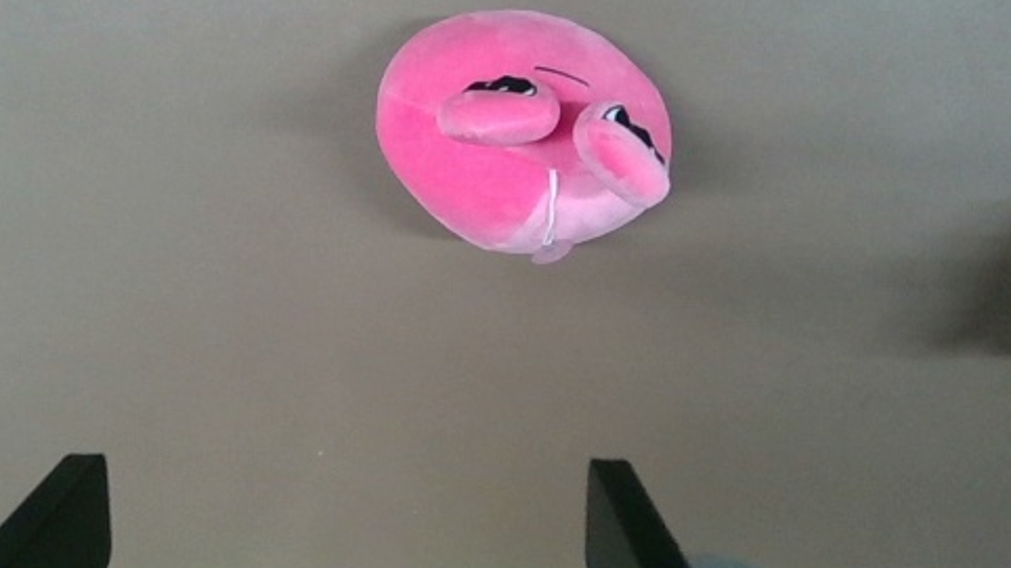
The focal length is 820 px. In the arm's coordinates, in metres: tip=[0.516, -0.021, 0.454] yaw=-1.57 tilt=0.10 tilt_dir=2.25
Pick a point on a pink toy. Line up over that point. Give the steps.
Pink toy: at (523, 126)
Spot straight below the gripper: (429, 216)
Offset right in the image ≈ 0.052 m
Offset up in the image ≈ 0.061 m
Image right, in the arm's axes = (cos(yaw), sin(yaw)) = (cos(-1.57), sin(-1.57)) = (0.001, -1.000)
Image up, in the arm's axes = (-sin(yaw), cos(yaw)) = (1.000, 0.001)
Move = offset right * image right + offset up * image up = 0.052 * (0.001, -1.000) + 0.061 * (1.000, 0.001) = (0.061, -0.052) m
Goal = tip + move = (0.516, -0.021) + (0.061, -0.052) = (0.577, -0.073) m
Length of the move = sqrt(0.061^2 + (-0.052)^2) = 0.080 m
Lined up to begin with (within 0.02 m)? 0.080 >= 0.02, so no
